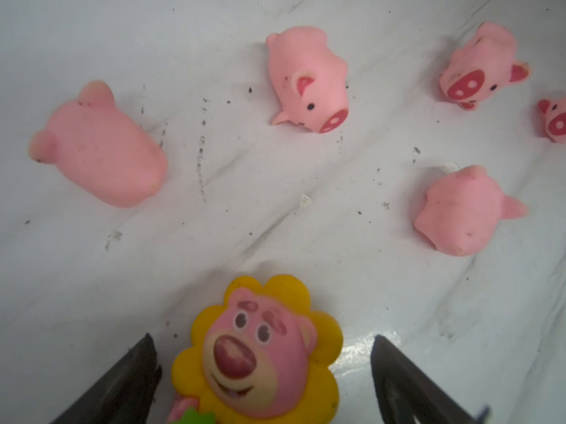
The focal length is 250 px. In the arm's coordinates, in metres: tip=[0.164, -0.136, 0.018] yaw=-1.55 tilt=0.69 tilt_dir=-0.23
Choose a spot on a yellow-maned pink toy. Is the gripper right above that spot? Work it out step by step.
Yellow-maned pink toy: pixel (260, 363)
Going straight down, the gripper lands at: (263, 353)
Gap right in the picture: about -0.005 m
Gap up in the picture: about 0.003 m
Picture right, in the arm's axes = (cos(yaw), sin(yaw)) = (cos(-1.55), sin(-1.55)) = (0.021, -1.000)
Picture up, in the arm's axes = (-sin(yaw), cos(yaw)) = (1.000, 0.021)
Move = gap right * picture right + gap up * picture up = -0.005 * (0.021, -1.000) + 0.003 * (1.000, 0.021) = (0.003, 0.005) m
Target = tip + move = (0.164, -0.136) + (0.003, 0.005) = (0.167, -0.131) m
Length of the move = sqrt(0.003^2 + 0.005^2) = 0.006 m
Lined up (within 0.02 m)? 0.006 < 0.02, so yes
